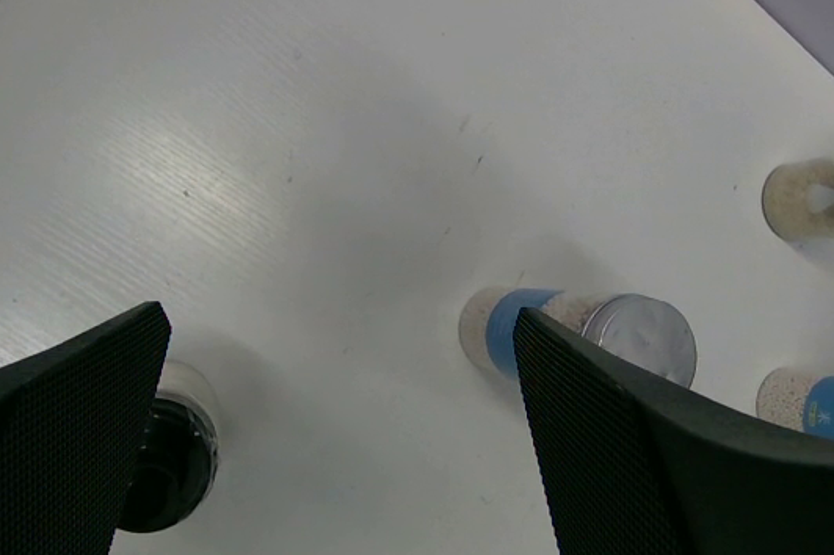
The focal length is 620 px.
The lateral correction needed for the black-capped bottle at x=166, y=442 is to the left.
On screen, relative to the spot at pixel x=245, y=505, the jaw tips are higher.
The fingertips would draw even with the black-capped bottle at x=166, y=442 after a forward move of 14 mm.
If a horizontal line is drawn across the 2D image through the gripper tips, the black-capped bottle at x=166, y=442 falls below it.
